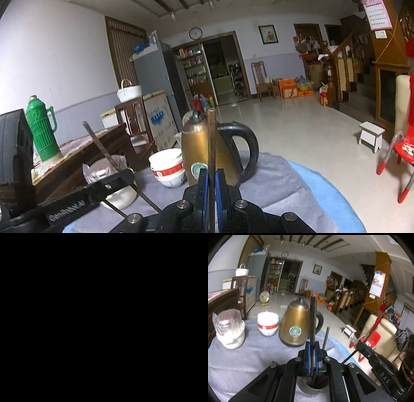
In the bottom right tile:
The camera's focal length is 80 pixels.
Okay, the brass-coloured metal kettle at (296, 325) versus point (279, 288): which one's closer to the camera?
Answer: the brass-coloured metal kettle at (296, 325)
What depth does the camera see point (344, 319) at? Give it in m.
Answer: 2.611 m
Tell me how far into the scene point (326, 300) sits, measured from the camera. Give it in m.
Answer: 4.633 m
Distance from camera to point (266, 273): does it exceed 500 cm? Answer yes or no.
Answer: no
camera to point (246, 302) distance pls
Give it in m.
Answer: 1.346 m
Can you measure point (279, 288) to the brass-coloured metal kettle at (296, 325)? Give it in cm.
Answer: 455.7 cm
